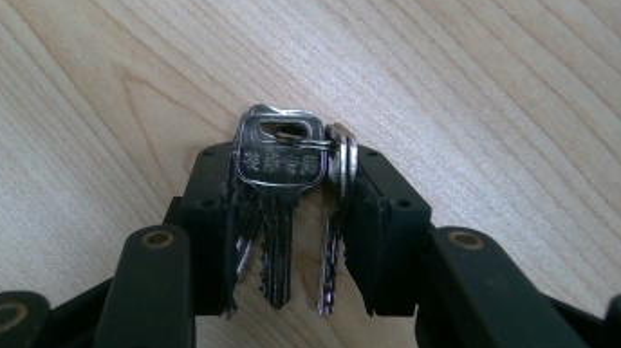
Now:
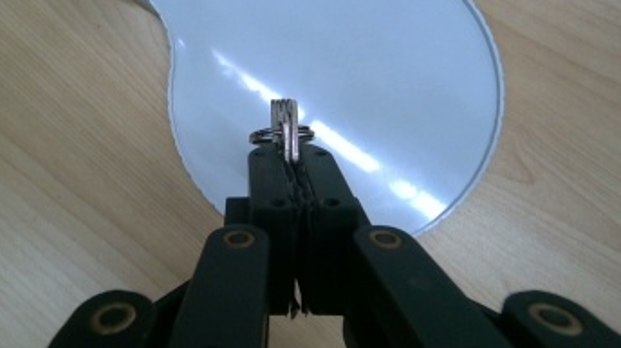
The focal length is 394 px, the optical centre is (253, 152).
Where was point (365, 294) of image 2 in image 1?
on the gripper
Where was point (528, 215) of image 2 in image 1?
out of view
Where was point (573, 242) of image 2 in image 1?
out of view
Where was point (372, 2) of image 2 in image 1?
out of view
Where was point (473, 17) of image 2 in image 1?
out of view
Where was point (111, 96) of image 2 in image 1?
out of view
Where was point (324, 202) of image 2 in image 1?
on the gripper
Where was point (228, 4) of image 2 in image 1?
out of view
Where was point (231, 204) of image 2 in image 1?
on the gripper
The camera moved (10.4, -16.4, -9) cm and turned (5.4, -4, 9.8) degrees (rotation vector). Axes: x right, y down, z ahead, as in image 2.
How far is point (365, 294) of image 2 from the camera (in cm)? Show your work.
Same point in image 1: it moves with the camera, so can't triangulate
Depth ~ 6.6 cm
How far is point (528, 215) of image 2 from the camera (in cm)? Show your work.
Same point in image 1: out of view, so can't triangulate
Depth ~ 19.5 cm
